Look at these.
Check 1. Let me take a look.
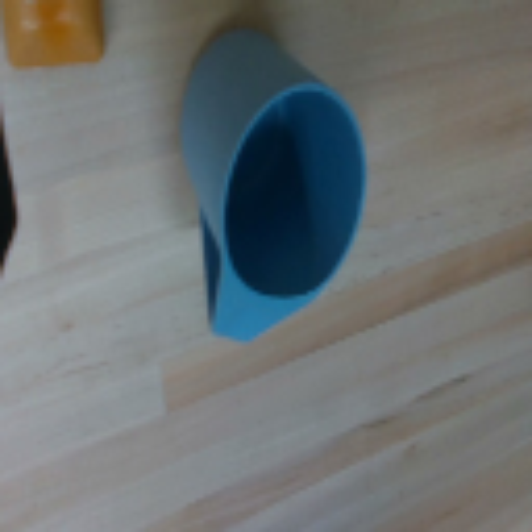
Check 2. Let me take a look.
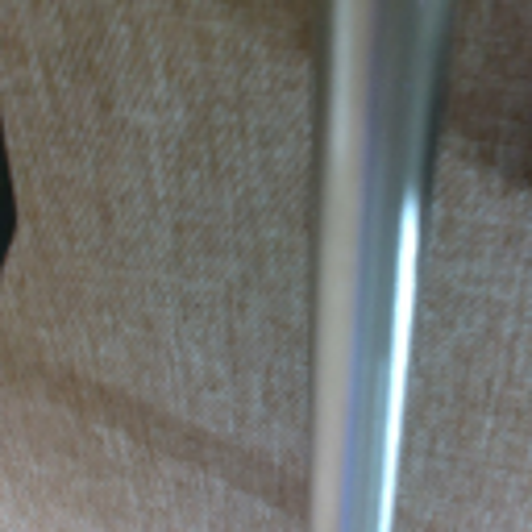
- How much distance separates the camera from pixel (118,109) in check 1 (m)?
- roughly 0.314 m
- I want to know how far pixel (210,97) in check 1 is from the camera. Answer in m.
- roughly 0.282 m
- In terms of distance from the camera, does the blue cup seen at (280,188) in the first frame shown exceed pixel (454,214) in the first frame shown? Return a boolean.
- false
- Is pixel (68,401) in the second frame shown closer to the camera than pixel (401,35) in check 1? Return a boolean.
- true
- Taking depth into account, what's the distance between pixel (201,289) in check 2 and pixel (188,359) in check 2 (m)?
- roughly 0.012 m
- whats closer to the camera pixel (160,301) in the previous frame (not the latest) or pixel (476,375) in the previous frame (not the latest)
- pixel (160,301) in the previous frame (not the latest)
